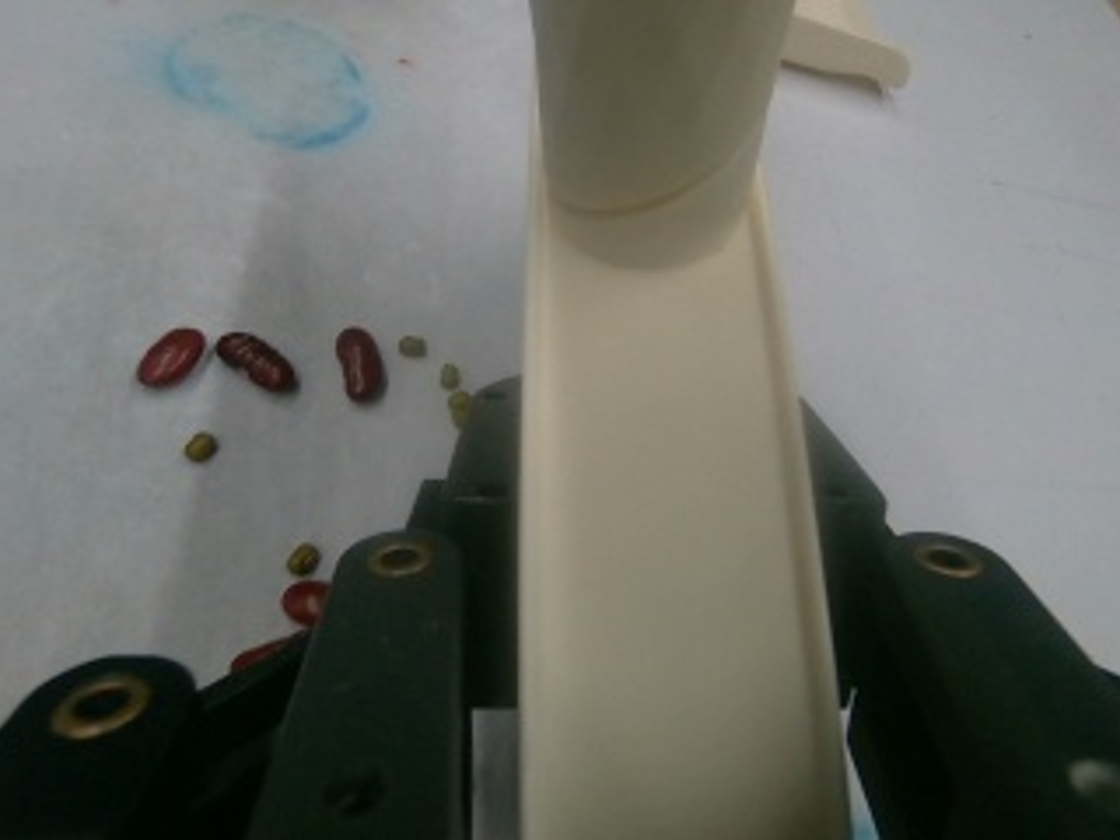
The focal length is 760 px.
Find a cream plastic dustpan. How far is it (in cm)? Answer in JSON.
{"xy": [680, 743], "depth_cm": 6.6}
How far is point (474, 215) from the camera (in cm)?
18.4
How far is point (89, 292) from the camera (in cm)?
14.4
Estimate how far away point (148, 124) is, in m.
0.168
